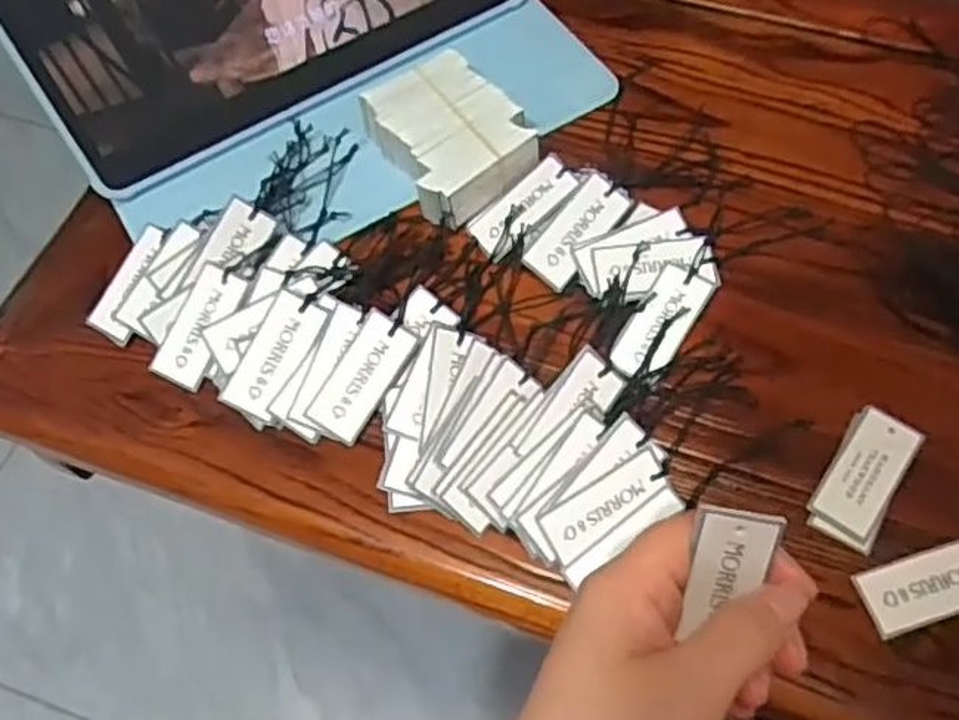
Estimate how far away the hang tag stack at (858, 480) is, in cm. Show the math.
Edge pixels: (896, 418), (833, 538)
Actual size: about 5.7 cm
Apparent size = sqrt((896 - 833)^2 + (538 - 418)^2) = 136 px
Focal length: about 840 px
Distance = focal length * actual size / apparent size = 840 * 5.7 / 136 = 35.2 cm
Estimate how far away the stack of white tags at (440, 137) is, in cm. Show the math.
Edge pixels: (405, 71), (493, 201)
Actual size: about 8.0 cm
Apparent size = sqrt((493 - 405)^2 + (201 - 71)^2) = 157 px
Distance = focal length * actual size / apparent size = 840 * 8.0 / 157 = 42.8 cm
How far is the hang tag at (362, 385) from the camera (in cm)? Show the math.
Edge pixels: (393, 324), (323, 433)
Actual size: about 5.8 cm
Apparent size = sqrt((393 - 323)^2 + (433 - 324)^2) = 130 px
Distance = focal length * actual size / apparent size = 840 * 5.8 / 130 = 37.5 cm
